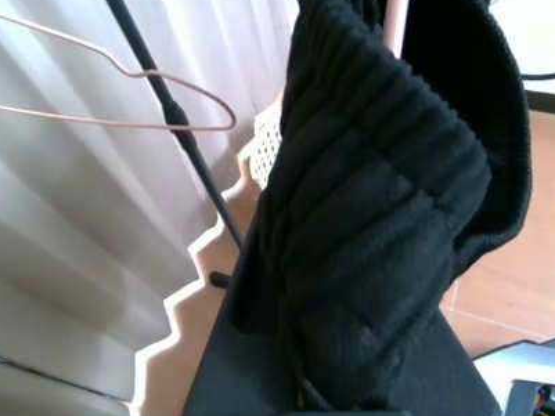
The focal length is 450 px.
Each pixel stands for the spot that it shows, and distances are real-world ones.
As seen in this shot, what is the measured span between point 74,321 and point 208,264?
21.25 inches

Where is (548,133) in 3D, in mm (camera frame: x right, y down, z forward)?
(961, -264, 1585)

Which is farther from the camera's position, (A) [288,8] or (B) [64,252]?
(A) [288,8]

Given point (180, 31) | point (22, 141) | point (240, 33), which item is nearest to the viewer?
point (22, 141)

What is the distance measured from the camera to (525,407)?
0.92 metres

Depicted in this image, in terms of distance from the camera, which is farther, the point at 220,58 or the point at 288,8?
the point at 288,8

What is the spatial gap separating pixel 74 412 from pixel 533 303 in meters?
1.28

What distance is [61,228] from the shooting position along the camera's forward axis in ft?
3.24

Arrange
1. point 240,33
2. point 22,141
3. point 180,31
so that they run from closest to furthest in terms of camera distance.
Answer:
1. point 22,141
2. point 180,31
3. point 240,33

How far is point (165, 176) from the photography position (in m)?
1.30

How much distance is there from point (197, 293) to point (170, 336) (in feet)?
0.53

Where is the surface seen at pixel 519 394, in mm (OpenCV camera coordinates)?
(510, 393, 930)

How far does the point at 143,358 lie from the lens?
4.592 feet

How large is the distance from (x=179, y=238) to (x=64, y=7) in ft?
2.54

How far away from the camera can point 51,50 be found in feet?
2.77

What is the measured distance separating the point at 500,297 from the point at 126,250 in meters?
1.08

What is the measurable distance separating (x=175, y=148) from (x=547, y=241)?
3.790 feet

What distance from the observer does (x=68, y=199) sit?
0.99 m

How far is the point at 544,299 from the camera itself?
1.28 m

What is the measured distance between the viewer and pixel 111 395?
122.9 centimetres

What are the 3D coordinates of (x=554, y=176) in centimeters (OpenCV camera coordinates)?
(92.4, -10.6, 149.0)

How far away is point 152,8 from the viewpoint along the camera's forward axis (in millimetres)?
1053

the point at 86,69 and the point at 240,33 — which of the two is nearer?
the point at 86,69
